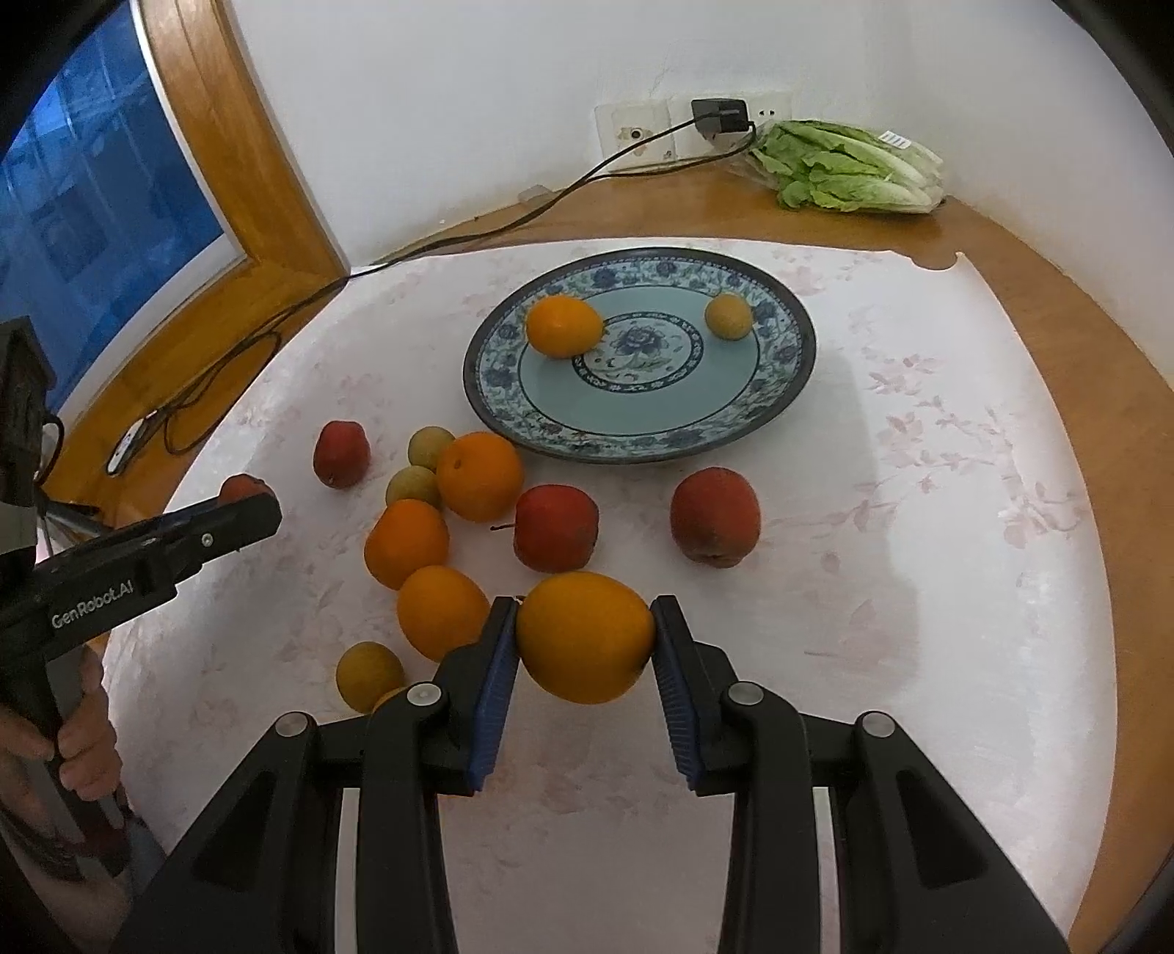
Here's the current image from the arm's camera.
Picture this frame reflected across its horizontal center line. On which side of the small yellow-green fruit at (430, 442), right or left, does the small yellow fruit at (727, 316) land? right
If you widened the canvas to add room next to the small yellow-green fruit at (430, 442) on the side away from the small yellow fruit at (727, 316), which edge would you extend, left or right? left
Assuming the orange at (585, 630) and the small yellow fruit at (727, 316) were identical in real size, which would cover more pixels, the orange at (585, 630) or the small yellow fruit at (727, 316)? the orange
